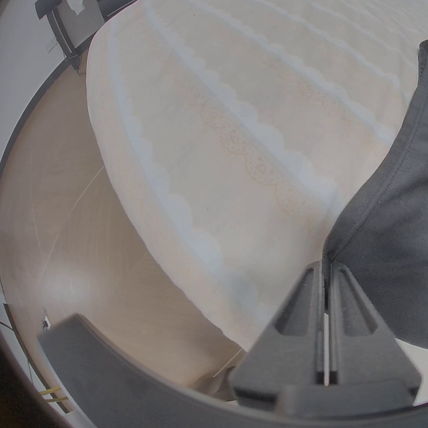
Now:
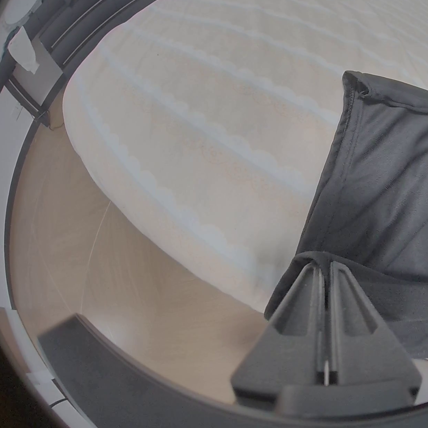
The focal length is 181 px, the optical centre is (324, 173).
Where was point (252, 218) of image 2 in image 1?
[232, 203]
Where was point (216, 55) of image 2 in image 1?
[251, 27]
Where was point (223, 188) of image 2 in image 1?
[209, 156]
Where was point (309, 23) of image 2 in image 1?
[354, 23]
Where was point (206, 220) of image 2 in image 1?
[177, 188]
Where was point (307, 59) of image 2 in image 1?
[346, 52]
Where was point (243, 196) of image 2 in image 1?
[230, 171]
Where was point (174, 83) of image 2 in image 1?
[199, 41]
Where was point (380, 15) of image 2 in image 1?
[425, 37]
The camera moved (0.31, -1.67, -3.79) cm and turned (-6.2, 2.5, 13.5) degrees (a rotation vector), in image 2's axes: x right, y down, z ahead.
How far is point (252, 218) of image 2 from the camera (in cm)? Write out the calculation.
In image 1: (232, 203)
Lens distortion: too large to triangulate
Depth ≈ 13.9 cm
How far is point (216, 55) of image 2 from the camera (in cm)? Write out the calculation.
In image 1: (251, 27)
Lens distortion: too large to triangulate
Depth ≈ 19.0 cm
